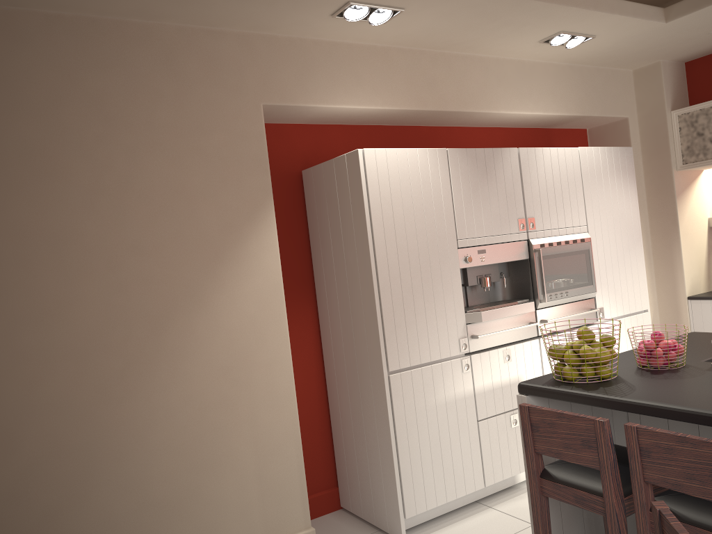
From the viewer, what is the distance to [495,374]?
394cm

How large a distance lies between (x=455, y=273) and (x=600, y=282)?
1.40 metres

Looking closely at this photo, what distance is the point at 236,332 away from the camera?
337 centimetres

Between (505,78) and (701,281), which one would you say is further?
(701,281)

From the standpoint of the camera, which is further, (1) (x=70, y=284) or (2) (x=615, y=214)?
(2) (x=615, y=214)

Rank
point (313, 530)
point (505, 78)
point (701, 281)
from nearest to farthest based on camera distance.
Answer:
point (313, 530)
point (505, 78)
point (701, 281)

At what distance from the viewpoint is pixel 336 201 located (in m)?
3.75

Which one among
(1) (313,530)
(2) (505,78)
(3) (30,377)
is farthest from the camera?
(2) (505,78)

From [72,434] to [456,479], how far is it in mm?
2171

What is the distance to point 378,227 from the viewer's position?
3527 mm

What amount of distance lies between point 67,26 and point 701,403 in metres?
3.18

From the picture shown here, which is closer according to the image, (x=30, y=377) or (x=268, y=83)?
(x=30, y=377)

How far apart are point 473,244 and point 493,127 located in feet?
5.17

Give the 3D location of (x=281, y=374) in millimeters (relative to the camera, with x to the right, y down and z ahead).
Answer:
(-420, 629, 3495)

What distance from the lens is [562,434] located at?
88.5 inches

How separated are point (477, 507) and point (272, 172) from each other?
8.22 ft

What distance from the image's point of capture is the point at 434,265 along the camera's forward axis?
3.73 m

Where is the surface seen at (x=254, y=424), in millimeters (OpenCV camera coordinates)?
(-561, 887, 3394)

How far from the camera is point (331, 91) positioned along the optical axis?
12.3 feet

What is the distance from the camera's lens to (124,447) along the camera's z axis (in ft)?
9.95

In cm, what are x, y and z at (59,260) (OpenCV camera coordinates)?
(-141, -1, 292)

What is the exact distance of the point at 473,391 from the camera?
12.7 ft

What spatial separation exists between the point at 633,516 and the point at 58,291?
118 inches
